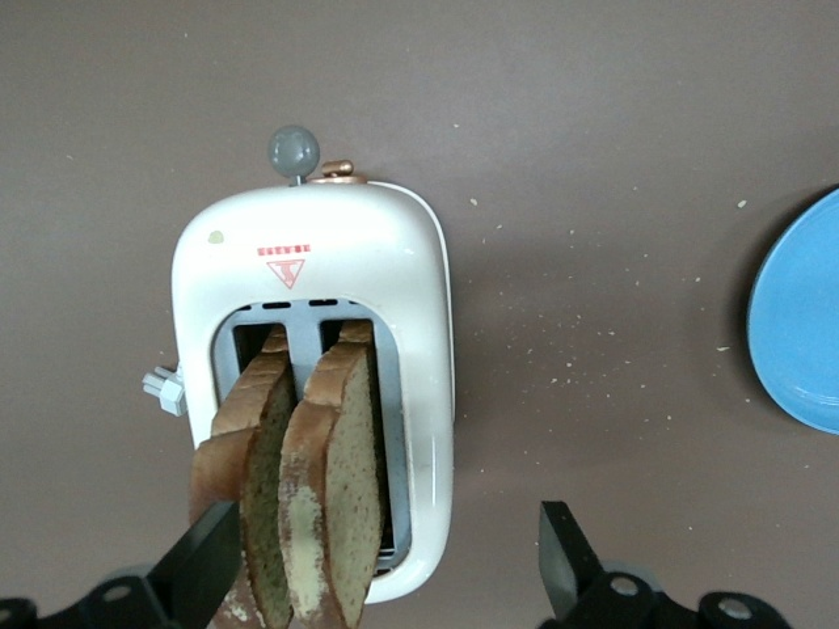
Shift needed to aim at the blue plate near [793, 308], excluding any forward motion?

11.3 inches to the right, 2.0 inches up

How far is the bread near [331, 492] from the end of the gripper fingers?

1.1 inches

how far till the fingertips are even with the blue plate near [793, 308]

8.6 inches

